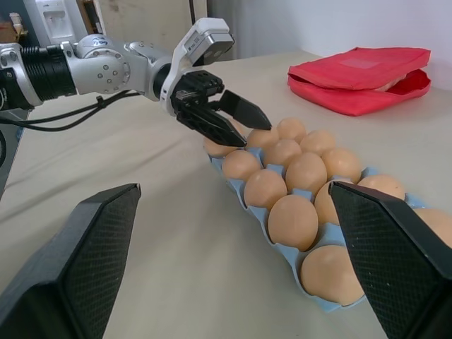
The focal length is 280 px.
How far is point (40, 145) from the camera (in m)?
0.439
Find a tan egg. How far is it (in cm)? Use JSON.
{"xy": [328, 278], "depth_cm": 18.3}
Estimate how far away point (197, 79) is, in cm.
29.5
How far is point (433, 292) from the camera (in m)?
0.056
